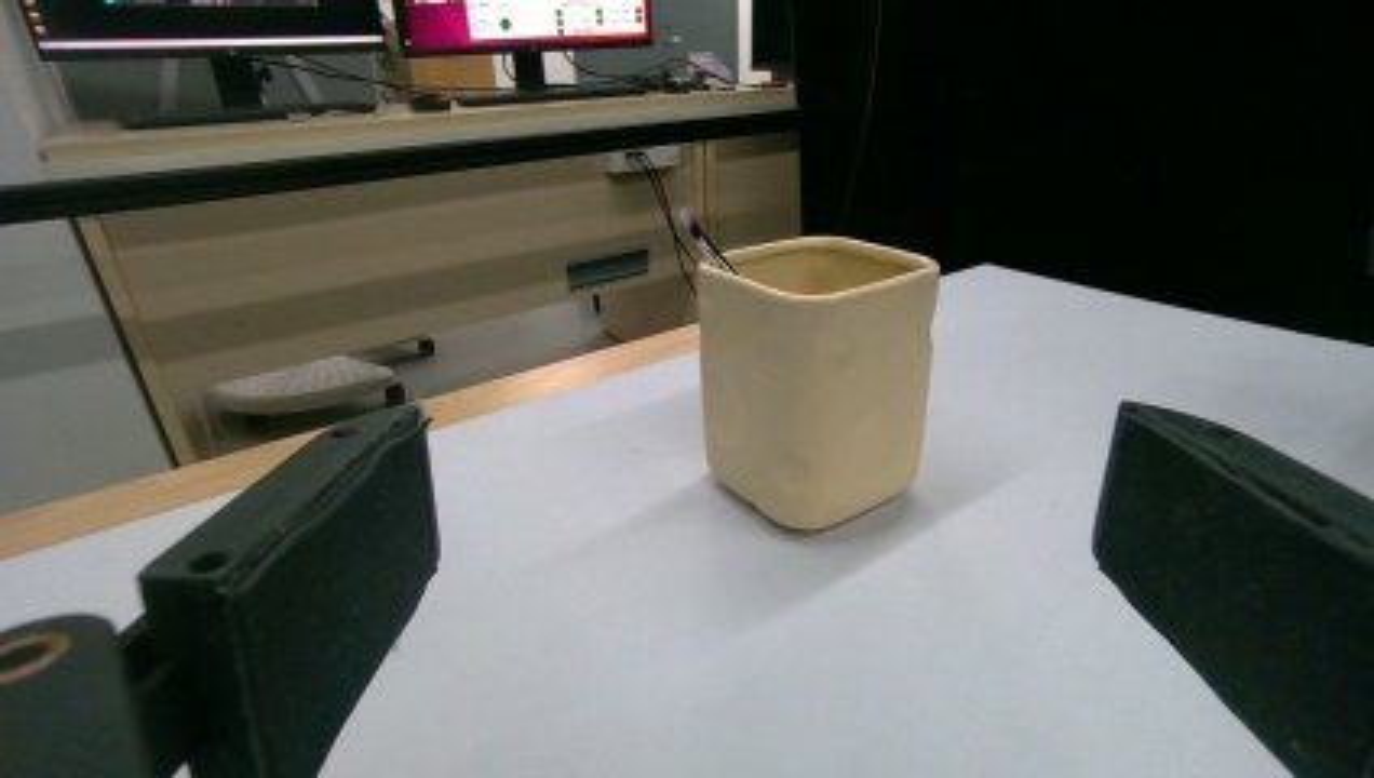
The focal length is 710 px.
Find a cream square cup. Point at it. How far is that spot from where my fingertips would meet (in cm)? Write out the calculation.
Where the fingertips would meet: pixel (748, 435), depth ≈ 11.4 cm
Cream square cup: pixel (818, 322), depth ≈ 25.7 cm
Ahead = object depth - fingertip depth = 25.7 - 11.4 = 14.3 cm
Right of the fingertips ≈ 3.8 cm
Down from the fingertips ≈ -3.2 cm
Distance = √(ahead² + right² + down²) = √(14.3² + 3.8² + (-3.2)²) = 15.1 cm
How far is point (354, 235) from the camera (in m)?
1.297
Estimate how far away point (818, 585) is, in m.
0.277
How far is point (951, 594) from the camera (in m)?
0.268
